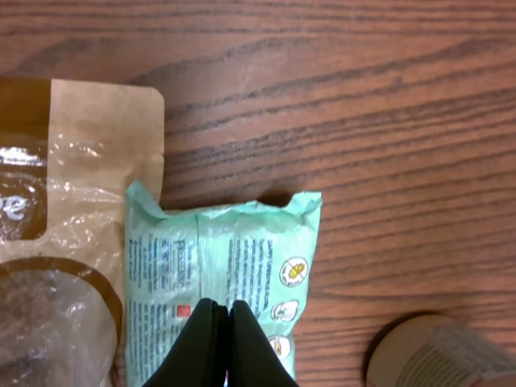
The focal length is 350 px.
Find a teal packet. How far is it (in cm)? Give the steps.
Location: (226, 252)
Endpoints: (126, 283), (307, 287)
Apparent size = √((307 − 126)² + (287 − 283)²) = 181 px
Physical size ≈ 7.1 cm
Distance from the camera = focal length × physical size ÷ apparent size = 350 × 7.1 ÷ 181 = 13.7 cm
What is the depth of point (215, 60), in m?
0.15
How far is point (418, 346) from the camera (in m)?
0.16
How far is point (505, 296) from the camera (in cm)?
19.2
